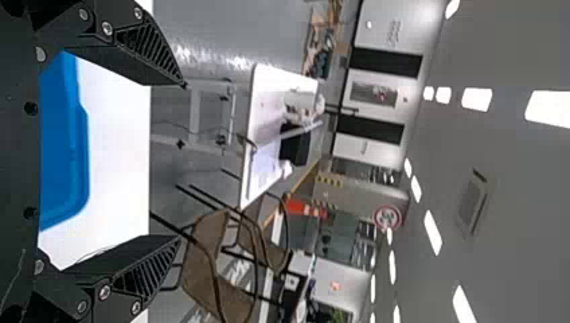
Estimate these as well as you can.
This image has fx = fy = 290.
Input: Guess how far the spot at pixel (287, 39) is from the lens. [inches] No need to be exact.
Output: 139 inches
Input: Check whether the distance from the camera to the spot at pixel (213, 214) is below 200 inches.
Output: Yes
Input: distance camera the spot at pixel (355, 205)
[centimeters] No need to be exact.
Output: 818 centimeters
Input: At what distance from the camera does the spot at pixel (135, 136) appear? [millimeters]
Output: 499 millimeters
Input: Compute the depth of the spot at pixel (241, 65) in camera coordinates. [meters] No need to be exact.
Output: 2.54 meters
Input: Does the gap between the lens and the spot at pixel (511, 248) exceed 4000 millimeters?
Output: No
